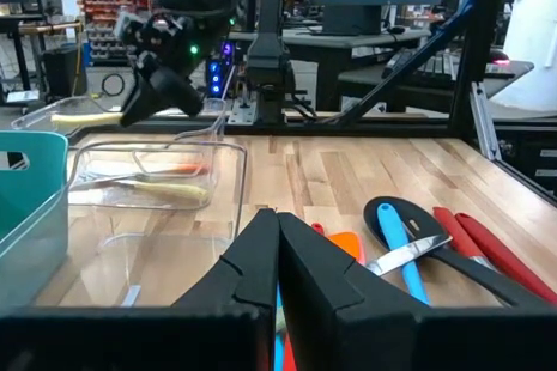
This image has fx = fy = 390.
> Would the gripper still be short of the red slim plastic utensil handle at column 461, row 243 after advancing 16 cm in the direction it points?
yes
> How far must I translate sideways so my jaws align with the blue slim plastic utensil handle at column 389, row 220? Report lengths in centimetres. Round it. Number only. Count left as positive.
-15
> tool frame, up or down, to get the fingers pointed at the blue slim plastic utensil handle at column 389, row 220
down
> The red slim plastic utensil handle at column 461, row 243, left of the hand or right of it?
right
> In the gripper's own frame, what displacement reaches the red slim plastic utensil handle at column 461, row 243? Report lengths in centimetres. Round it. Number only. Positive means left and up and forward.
-22, -16, 25
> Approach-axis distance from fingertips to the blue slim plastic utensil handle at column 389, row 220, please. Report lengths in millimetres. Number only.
281
